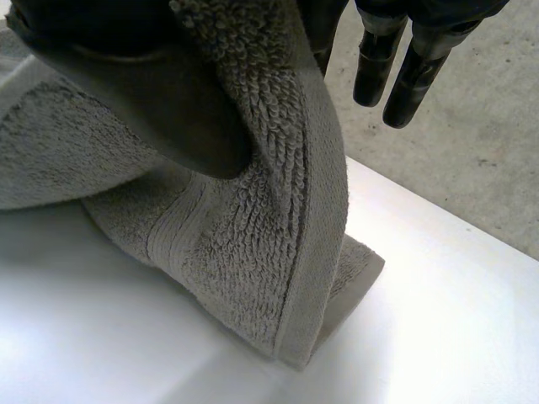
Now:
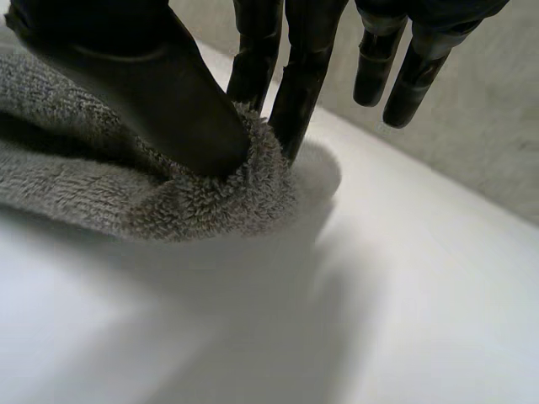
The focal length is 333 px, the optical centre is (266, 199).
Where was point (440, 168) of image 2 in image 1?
[409, 185]
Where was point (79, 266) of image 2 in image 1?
[56, 290]
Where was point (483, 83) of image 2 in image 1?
[443, 106]
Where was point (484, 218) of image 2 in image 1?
[445, 232]
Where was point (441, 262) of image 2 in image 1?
[391, 276]
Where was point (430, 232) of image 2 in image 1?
[386, 248]
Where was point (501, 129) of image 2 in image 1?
[461, 148]
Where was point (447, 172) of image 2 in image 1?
[416, 188]
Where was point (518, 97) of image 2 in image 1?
[474, 118]
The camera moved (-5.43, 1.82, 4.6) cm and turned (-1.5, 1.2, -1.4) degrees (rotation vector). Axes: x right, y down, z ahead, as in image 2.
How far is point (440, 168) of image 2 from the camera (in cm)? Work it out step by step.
Same point in image 1: (409, 185)
Lens distortion: small
With the camera's turn undone = (409, 185) rotated by (1.5, -1.2, 1.4) degrees = (401, 180)
Shift in x = 401 - 440 = -39 px
Pixels from centre = 401 - 266 = 135 px
Depth = (focal length * move right - pixels from centre * move ahead) / shift = (333 * (-5.43) - 135 * 4.6) / (-39) = (-1808.19 - 621) / (-39) = -2429.19 / (-39) = 62.3 cm
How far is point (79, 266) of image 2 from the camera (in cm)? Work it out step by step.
Same point in image 1: (56, 290)
Lens distortion: small
With the camera's turn undone = (56, 290) rotated by (1.5, -1.2, 1.4) degrees = (45, 277)
Shift in x = 45 - 79 = -34 px
Pixels from centre = 45 - 266 = -221 px
Depth = (focal length * move right - pixels from centre * move ahead) / shift = (333 * (-5.43) - (-221) * 4.6) / (-34) = (-1808.19 - (-1016.6)) / (-34) = -791.59 / (-34) = 23.3 cm
